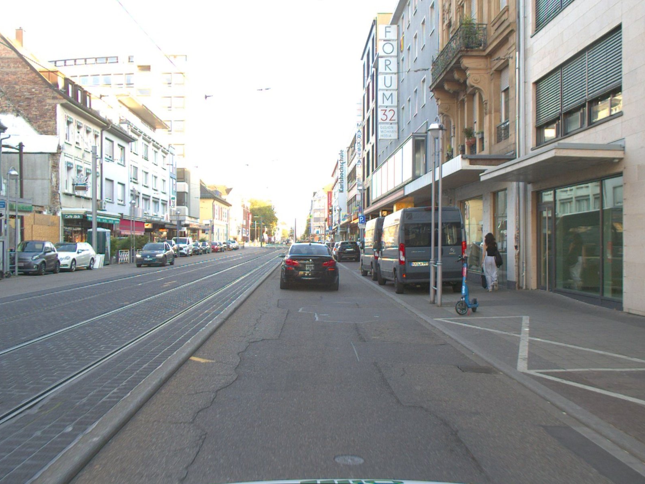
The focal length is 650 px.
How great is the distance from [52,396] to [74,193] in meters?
43.0

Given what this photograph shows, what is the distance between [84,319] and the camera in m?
12.2

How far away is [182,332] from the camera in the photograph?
1058 centimetres

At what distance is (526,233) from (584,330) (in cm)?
826

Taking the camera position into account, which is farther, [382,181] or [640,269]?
[382,181]

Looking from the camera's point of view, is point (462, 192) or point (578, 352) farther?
point (462, 192)

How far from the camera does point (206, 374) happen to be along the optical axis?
7.63 metres

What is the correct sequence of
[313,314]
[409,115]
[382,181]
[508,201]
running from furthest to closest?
[382,181]
[409,115]
[508,201]
[313,314]

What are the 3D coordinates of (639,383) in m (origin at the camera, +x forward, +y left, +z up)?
(7.36, -3.57, -1.52)

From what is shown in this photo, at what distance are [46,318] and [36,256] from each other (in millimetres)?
19189

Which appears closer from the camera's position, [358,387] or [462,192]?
[358,387]

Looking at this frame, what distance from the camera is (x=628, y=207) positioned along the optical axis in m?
13.8

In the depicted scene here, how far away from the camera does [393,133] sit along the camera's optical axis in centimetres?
4505

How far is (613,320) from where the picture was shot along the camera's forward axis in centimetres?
1250

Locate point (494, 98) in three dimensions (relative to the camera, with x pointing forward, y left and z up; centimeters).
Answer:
(2314, -609, 486)

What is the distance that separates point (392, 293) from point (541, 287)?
4.40 meters

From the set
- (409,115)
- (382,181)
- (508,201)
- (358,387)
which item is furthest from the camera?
(382,181)

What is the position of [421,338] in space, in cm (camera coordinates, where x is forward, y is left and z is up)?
(1109, -169, -156)

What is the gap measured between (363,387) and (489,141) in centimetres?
1787

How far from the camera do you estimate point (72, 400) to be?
19.7 ft

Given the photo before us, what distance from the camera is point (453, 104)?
93.3ft

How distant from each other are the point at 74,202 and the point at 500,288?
35.8 meters

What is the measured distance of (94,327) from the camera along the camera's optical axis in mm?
11112
